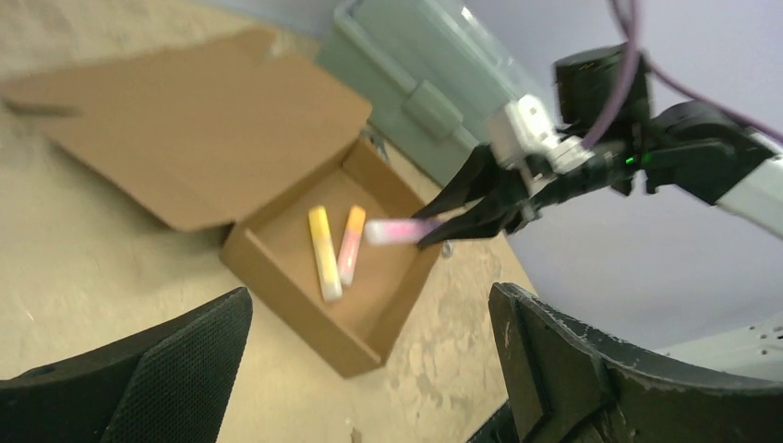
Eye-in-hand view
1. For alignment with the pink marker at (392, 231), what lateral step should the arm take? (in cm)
0.4 centimetres to the right to line up with the pink marker at (392, 231).
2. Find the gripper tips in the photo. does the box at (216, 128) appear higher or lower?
In the photo, the box at (216, 128) appears higher than the gripper tips.
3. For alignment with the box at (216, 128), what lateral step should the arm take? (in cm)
19.5 centimetres to the left to line up with the box at (216, 128).
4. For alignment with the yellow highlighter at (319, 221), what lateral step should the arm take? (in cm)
8.8 centimetres to the left to line up with the yellow highlighter at (319, 221).
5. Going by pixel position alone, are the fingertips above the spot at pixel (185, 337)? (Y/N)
Y.
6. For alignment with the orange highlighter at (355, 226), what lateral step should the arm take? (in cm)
4.7 centimetres to the left to line up with the orange highlighter at (355, 226).
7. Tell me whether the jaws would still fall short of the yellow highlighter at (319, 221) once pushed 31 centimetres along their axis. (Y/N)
N
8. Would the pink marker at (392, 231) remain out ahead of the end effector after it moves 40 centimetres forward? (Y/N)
N
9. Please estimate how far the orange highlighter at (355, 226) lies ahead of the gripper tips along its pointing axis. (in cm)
Still 26.6 centimetres.
